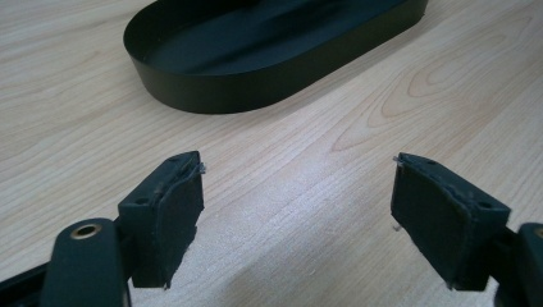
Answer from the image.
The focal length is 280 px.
### From this vantage point, how far off is the tray wall at [211, 90]?
[A] 9.9 inches
[B] 6.8 inches
[B]

### From this vantage point, how far off is point [506, 192]?
[A] 1.3 inches
[B] 5.5 inches
[C] 2.6 inches
[D] 11.3 inches
[B]

### From this vantage point, how far off is point [231, 113]?
[A] 1.7 inches
[B] 7.3 inches
[C] 0.8 inches
[D] 3.5 inches
[B]

### From this vantage point, how far off is point [176, 264]?
[A] 3.1 inches
[B] 1.8 inches
[C] 1.0 inches
[A]

### From this vantage point, how far off is point [309, 200]?
[A] 11.0 inches
[B] 5.6 inches
[B]

### From this vantage point, how far off is point [323, 120]?
[A] 7.0 inches
[B] 2.1 inches
[C] 4.7 inches
[D] 3.1 inches
[A]

